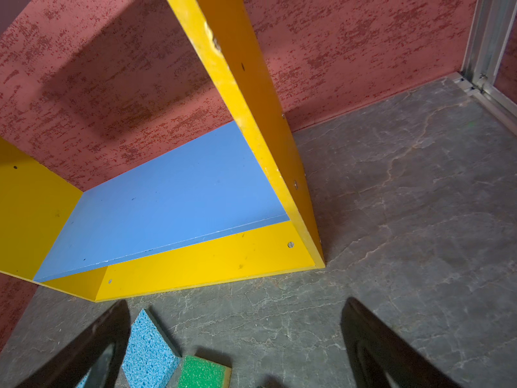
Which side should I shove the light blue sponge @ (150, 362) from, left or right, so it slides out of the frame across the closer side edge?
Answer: right
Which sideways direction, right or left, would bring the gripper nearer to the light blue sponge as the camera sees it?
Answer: left
